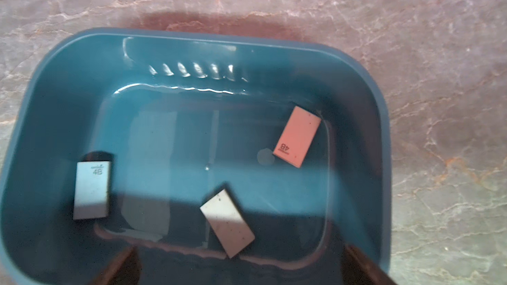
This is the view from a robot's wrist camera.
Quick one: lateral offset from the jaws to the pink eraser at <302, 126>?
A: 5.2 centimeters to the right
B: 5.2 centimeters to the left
A

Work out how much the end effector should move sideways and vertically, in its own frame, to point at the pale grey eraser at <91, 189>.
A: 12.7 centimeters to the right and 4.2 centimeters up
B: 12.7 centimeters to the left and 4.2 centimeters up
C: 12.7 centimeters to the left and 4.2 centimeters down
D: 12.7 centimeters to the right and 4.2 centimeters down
C

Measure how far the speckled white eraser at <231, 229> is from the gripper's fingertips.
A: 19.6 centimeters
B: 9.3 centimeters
B

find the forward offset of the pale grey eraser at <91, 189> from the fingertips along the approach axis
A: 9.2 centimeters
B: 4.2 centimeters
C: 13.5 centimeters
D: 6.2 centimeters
A

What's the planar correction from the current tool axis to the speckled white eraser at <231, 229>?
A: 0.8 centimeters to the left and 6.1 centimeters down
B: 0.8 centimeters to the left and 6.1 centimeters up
A

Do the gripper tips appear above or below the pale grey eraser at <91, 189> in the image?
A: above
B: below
B

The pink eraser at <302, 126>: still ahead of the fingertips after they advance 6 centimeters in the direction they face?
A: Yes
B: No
A

